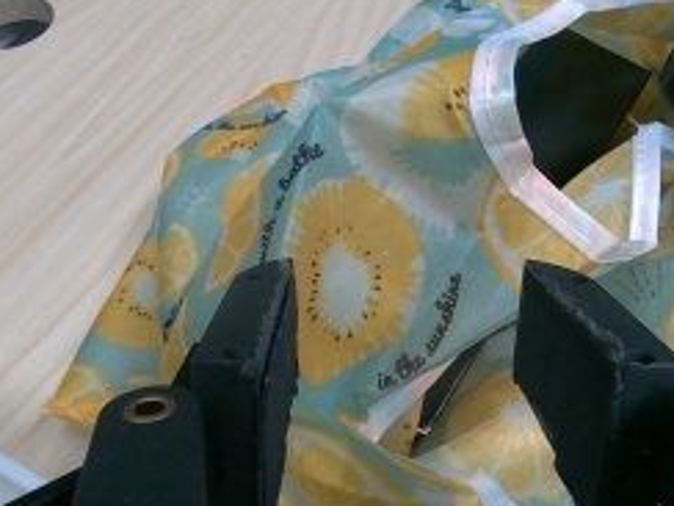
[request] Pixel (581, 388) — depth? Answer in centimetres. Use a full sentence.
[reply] From the viewpoint of this photo, pixel (581, 388) is 7.8cm away.
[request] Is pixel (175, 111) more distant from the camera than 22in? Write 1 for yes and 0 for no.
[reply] 0
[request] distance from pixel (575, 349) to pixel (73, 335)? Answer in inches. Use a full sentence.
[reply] The Euclidean distance from pixel (575, 349) to pixel (73, 335) measures 8.1in.
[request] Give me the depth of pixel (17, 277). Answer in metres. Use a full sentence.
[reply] Measured from the camera, pixel (17, 277) is 0.248m away.
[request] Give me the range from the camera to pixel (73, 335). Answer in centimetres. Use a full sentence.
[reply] Pixel (73, 335) appears at a camera distance of 23.5cm.
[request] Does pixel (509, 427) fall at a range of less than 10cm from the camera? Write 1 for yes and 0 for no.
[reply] 0
